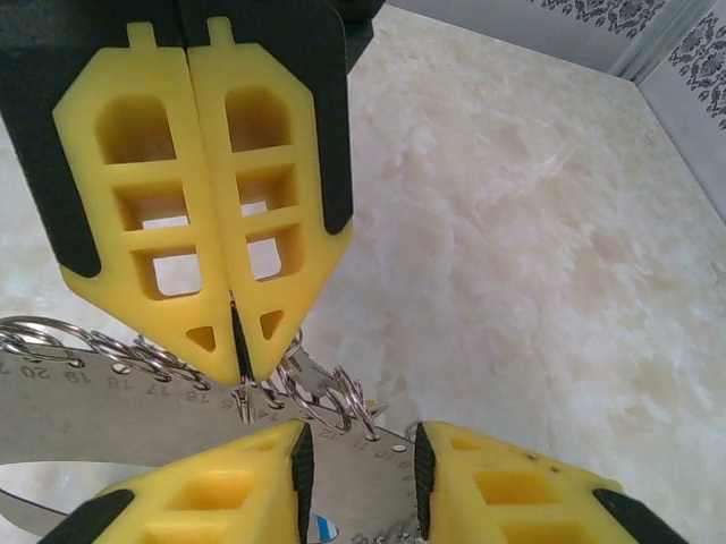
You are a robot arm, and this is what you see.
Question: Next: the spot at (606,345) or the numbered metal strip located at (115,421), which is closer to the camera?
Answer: numbered metal strip located at (115,421)

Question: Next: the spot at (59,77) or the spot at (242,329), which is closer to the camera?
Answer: spot at (59,77)

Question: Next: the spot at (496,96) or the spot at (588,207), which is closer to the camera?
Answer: spot at (588,207)

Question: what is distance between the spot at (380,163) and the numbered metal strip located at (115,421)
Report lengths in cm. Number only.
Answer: 30.6

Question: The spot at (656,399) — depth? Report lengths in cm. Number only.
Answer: 33.2

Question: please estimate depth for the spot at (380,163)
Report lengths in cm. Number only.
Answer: 38.4

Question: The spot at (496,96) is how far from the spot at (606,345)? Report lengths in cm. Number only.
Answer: 31.1

